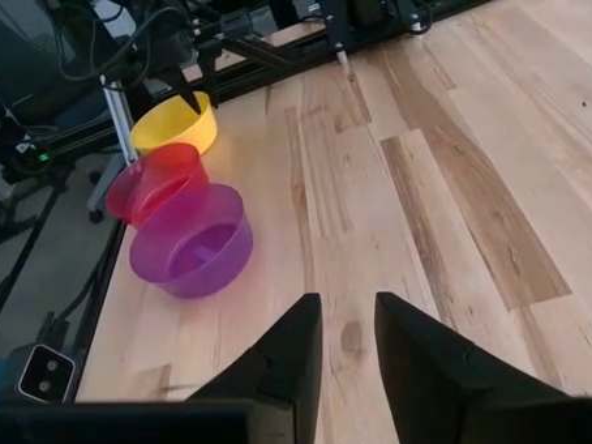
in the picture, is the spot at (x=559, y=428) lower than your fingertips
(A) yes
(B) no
(A) yes
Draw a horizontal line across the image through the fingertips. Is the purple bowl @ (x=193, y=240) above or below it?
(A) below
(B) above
(B) above
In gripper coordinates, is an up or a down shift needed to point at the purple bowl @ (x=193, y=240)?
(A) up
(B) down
(B) down
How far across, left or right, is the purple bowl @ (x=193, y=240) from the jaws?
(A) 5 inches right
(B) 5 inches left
(B) 5 inches left
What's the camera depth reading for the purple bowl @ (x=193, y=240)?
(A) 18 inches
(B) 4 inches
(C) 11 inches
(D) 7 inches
(A) 18 inches
